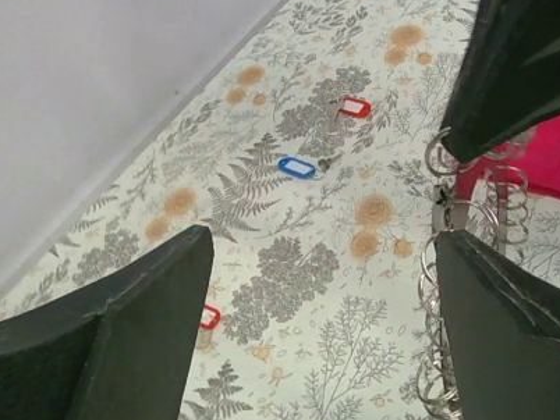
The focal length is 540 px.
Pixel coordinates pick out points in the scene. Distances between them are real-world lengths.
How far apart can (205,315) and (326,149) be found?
22.9 cm

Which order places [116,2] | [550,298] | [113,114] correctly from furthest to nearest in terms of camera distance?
[113,114]
[116,2]
[550,298]

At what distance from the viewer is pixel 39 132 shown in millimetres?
658

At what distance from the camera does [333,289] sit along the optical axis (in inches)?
20.69

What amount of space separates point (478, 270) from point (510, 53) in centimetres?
8.6

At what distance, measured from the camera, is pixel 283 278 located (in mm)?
552

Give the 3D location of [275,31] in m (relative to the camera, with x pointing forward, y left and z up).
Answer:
(0.799, 0.007, 0.268)

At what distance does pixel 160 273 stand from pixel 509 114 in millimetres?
130

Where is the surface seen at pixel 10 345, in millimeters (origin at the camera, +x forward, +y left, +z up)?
(72, 33, -17)

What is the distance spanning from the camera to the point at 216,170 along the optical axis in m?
0.670

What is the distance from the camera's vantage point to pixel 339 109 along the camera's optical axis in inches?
26.03

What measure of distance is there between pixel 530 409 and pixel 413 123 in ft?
1.824

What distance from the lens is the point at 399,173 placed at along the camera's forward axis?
1.889ft

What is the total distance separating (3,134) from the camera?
2.055 ft

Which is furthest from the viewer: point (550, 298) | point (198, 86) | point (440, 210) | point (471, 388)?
point (198, 86)

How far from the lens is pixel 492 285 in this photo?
0.329 feet

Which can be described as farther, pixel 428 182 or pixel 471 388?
pixel 428 182

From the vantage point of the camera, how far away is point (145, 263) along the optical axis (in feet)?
0.382

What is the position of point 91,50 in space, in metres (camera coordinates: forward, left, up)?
(0.664, 0.226, 0.193)

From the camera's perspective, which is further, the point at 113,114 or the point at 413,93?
the point at 113,114

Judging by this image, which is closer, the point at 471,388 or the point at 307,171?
the point at 471,388

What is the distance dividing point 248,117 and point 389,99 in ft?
0.603

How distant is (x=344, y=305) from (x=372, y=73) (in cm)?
31.9
